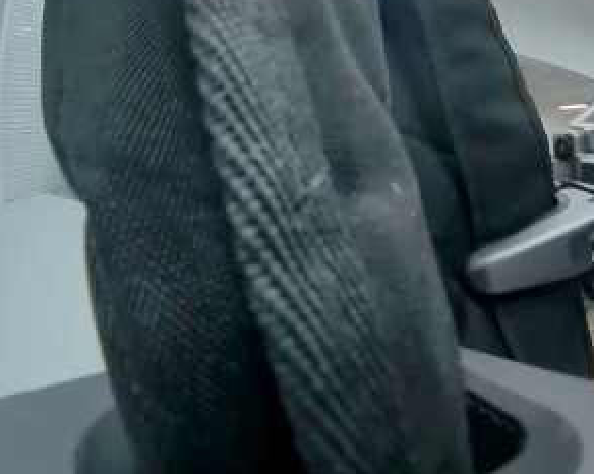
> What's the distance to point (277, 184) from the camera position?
55 millimetres
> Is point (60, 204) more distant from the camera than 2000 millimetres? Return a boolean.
false
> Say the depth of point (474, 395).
73 millimetres
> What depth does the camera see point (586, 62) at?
1756 millimetres
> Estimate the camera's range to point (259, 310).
58 millimetres
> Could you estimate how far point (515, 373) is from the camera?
76 millimetres
